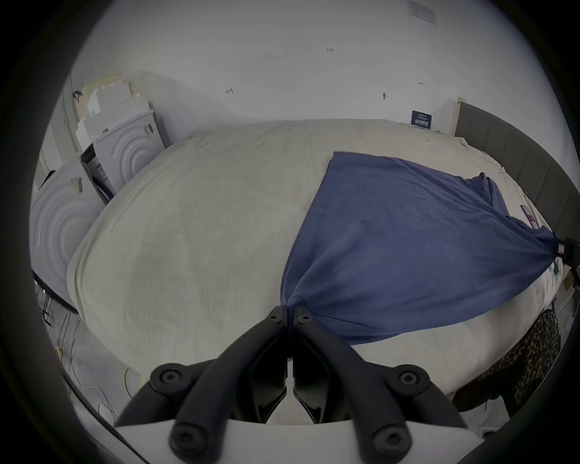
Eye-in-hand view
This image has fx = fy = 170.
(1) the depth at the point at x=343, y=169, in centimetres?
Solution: I'd say 35.2 cm.
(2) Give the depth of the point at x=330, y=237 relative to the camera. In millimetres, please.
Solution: Its depth is about 229 mm.
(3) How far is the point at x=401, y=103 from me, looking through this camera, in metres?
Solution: It's roughly 0.741 m from the lens.
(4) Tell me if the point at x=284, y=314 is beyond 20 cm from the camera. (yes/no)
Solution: No
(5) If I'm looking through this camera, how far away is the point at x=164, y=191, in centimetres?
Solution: Estimated at 41.1 cm.
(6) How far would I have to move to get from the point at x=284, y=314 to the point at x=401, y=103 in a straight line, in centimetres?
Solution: ~131.5 cm
